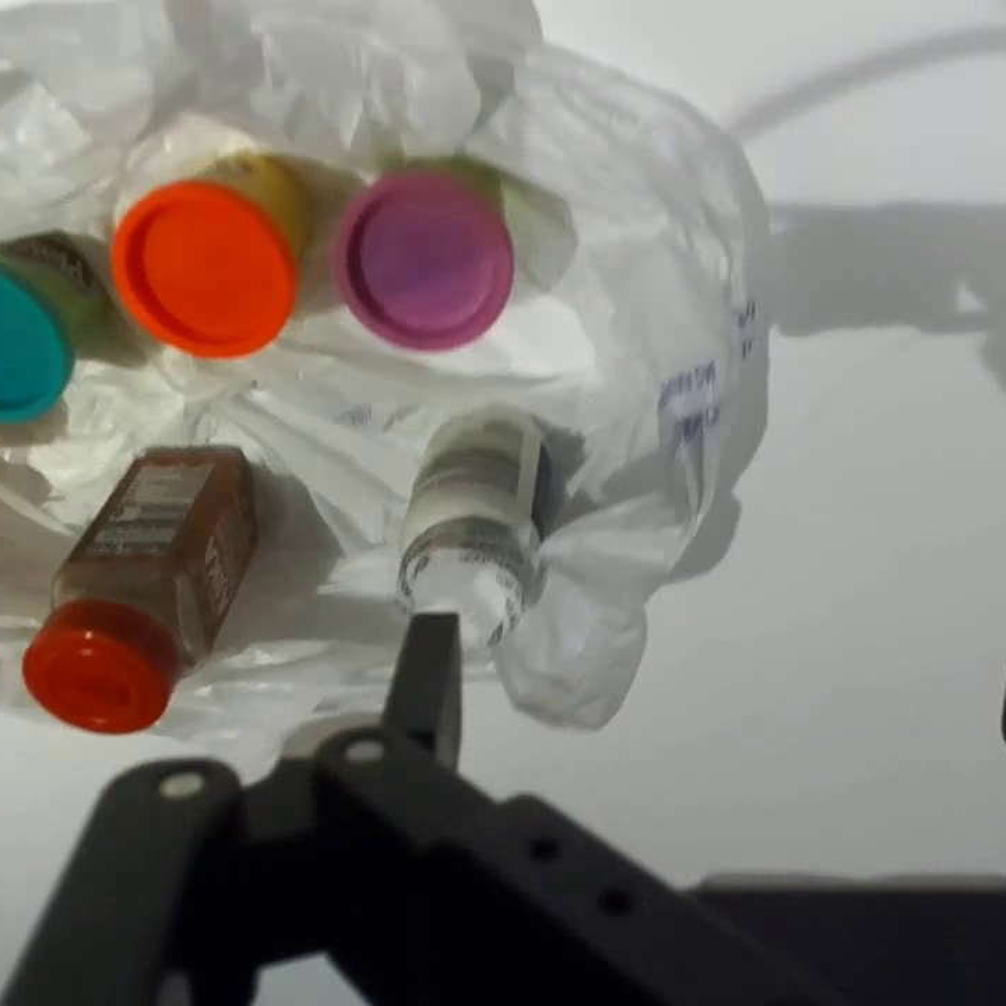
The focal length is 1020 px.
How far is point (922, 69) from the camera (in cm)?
30.0
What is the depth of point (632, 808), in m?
0.494
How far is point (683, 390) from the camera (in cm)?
30.2
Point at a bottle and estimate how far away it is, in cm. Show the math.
Pixel: (165, 549)
Opposite edges: (72, 549), (224, 618)
Size in pixels = √((224 − 72)² + (618 − 549)²) = 167 px
Actual size ≈ 5.3 cm
Depth = focal length × actual size / size in pixels = 1020 × 5.3 / 167 = 32.4 cm
